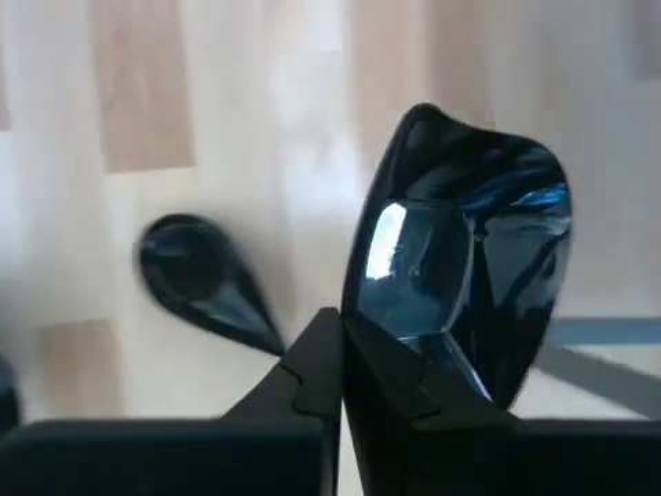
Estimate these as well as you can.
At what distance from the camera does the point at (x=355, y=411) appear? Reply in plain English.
8.8 cm.
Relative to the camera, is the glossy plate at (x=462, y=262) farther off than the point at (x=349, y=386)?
yes
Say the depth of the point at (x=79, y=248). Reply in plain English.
Approximately 22.1 cm.
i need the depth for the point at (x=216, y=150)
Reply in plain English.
23.5 cm.
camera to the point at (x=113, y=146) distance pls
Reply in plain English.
About 22.4 cm.
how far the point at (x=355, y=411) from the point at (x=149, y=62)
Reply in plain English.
Roughly 21.5 cm in a straight line.
